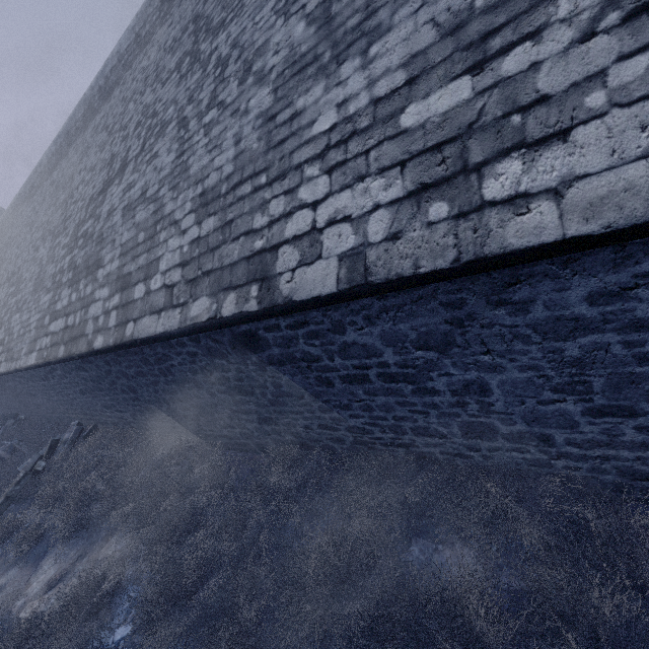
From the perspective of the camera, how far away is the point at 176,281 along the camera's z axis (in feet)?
14.5

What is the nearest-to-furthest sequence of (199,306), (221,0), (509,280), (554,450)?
(509,280) < (554,450) < (199,306) < (221,0)

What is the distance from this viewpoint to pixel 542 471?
10.5 feet

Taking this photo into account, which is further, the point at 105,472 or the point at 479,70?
the point at 105,472

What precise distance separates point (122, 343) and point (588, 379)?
582cm

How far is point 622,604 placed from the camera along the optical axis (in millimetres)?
2359

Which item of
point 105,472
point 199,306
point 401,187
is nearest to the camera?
point 401,187

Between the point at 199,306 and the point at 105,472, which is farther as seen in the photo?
the point at 105,472

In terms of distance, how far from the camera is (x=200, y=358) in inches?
187

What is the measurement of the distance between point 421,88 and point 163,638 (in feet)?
20.9

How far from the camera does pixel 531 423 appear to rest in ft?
9.54

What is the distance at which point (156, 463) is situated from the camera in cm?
641

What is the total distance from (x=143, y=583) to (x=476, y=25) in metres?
7.23

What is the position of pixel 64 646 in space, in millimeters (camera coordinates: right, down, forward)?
(-3234, 4004, 4035)

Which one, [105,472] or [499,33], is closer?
[499,33]

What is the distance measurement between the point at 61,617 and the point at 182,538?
1.81m

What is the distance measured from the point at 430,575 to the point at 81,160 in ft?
43.8

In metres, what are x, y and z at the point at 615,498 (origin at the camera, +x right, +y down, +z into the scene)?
(2.65, 1.58, 2.96)

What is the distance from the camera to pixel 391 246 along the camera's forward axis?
246 cm

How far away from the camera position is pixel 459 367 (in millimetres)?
2881

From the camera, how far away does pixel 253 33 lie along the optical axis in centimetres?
441

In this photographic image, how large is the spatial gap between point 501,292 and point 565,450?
1744 millimetres

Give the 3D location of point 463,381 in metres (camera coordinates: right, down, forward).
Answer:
(1.27, 0.52, 2.96)
